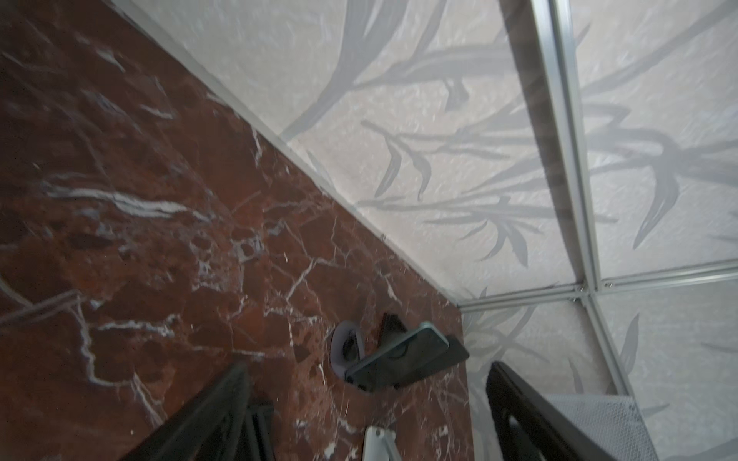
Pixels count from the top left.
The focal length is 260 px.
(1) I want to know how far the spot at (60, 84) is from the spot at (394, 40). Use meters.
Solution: Approximately 0.349 m.
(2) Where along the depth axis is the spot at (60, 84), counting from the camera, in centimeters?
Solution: 23.9 cm.
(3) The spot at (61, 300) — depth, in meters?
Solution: That's 0.206 m.
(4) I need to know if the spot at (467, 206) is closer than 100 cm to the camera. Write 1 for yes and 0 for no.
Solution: 1
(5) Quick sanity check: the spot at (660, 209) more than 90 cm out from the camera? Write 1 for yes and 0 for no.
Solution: 0
